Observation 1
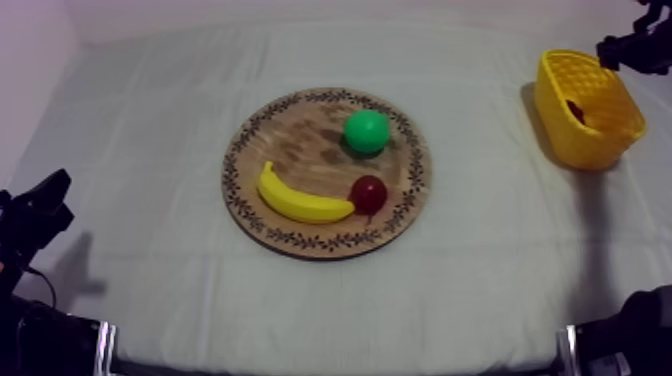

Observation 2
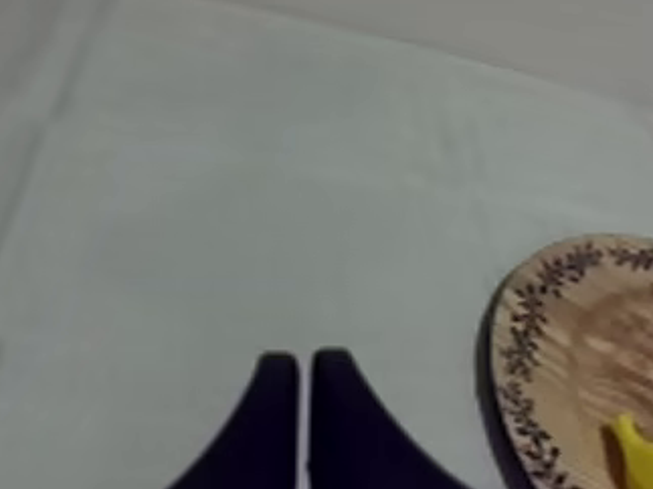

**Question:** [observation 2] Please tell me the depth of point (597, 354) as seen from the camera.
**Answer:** Looks like 43.5 cm.

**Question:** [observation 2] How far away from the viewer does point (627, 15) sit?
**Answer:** Its depth is about 69.9 cm.

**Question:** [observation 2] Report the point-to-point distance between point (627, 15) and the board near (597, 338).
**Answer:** 39.7 cm

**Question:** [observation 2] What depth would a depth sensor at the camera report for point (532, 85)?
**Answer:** About 70.9 cm from the camera.

